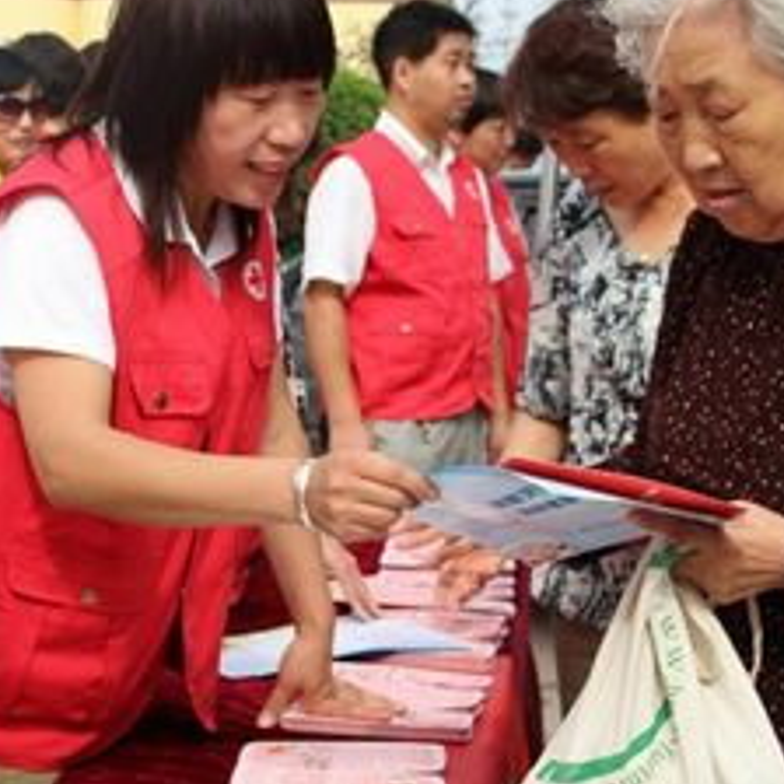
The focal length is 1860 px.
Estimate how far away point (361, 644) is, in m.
2.65
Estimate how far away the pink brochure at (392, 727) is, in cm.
227.0
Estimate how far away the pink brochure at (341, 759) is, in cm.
216.4
